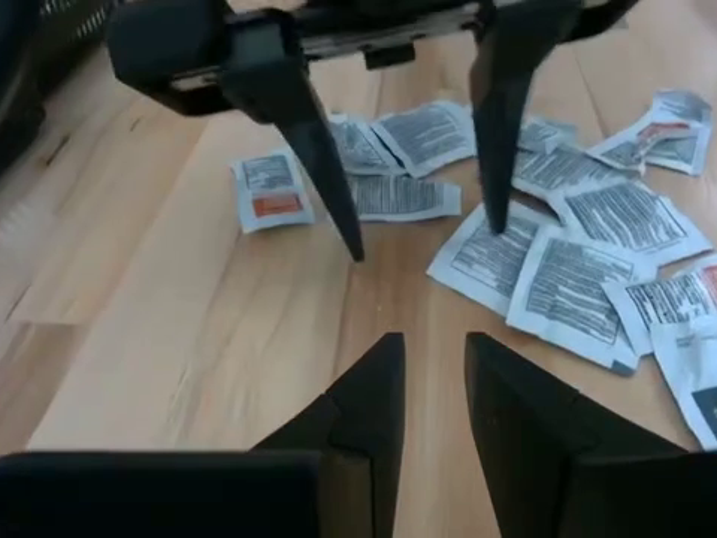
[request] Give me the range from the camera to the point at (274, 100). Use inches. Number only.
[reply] 6.8
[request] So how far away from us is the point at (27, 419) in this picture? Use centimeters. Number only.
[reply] 17.4
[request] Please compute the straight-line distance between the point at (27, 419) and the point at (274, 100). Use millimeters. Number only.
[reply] 140
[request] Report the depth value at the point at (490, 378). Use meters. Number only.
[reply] 0.083
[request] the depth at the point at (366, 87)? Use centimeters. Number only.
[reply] 29.9
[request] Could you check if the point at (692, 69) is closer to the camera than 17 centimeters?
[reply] No.
